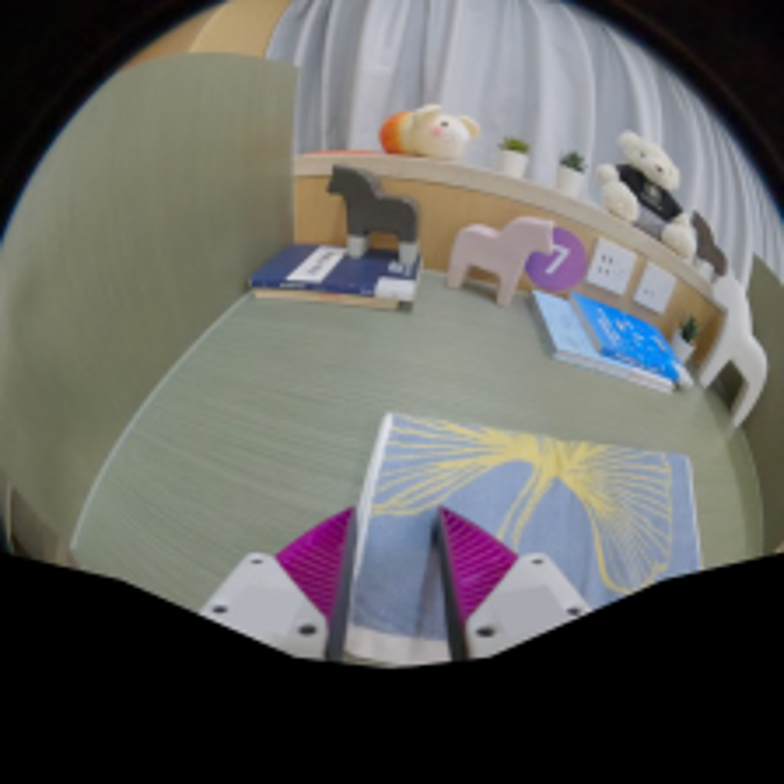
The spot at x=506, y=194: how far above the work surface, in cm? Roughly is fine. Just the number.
16

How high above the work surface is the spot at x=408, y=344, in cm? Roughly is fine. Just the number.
0

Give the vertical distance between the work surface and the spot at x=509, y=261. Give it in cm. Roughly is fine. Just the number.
7

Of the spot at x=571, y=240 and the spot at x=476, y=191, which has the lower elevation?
spot at x=571, y=240

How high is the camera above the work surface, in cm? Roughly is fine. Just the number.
20

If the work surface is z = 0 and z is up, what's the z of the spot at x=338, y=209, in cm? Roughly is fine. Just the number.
10

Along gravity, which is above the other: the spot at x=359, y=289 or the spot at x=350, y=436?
spot at x=359, y=289

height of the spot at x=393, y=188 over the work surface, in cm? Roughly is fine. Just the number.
14

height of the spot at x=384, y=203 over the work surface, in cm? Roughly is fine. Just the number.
13

